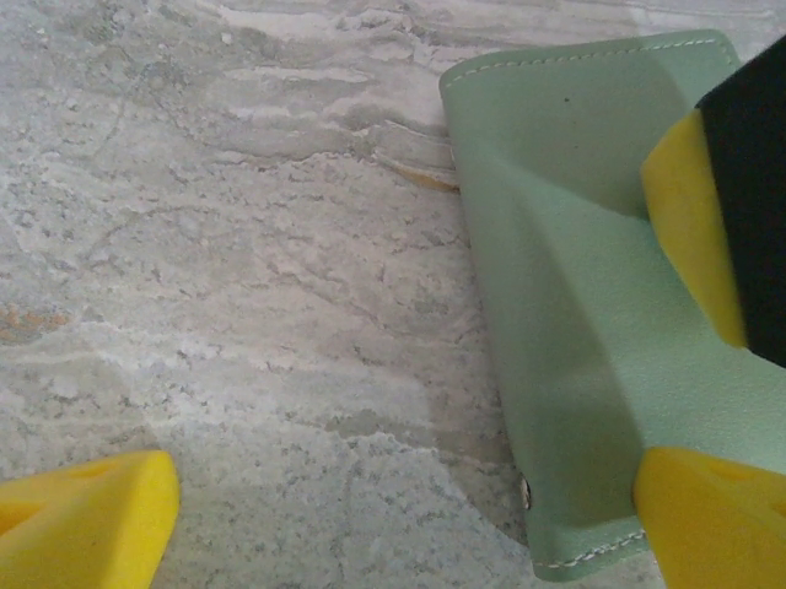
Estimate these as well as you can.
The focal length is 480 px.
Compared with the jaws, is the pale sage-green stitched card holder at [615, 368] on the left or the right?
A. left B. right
B.
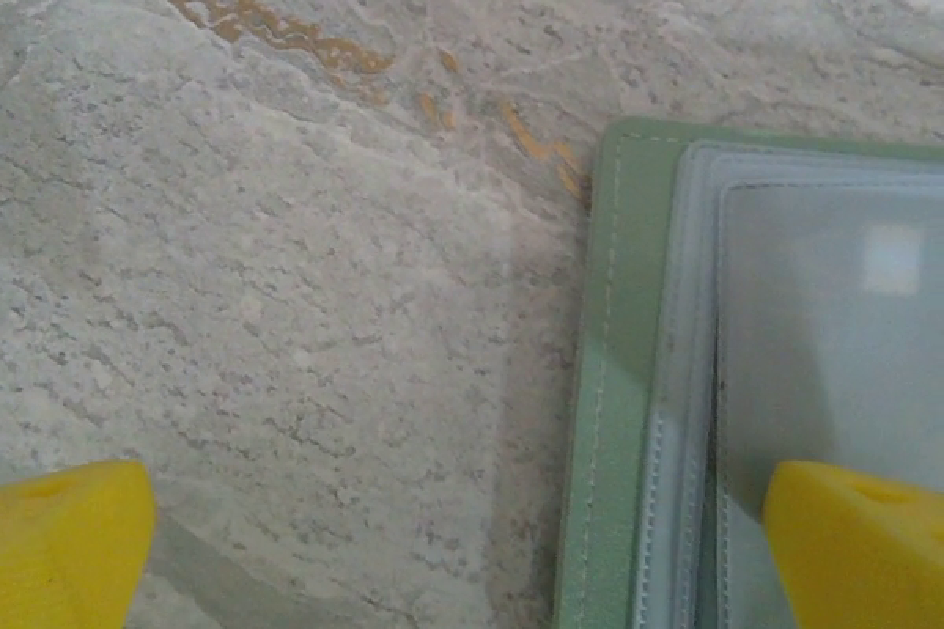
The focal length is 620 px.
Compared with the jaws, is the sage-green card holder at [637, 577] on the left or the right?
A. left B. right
B.
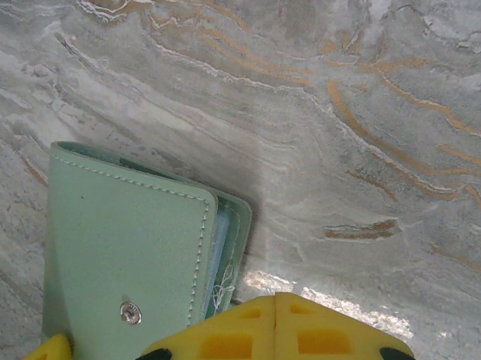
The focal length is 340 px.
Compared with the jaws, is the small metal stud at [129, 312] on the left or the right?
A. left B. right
A.
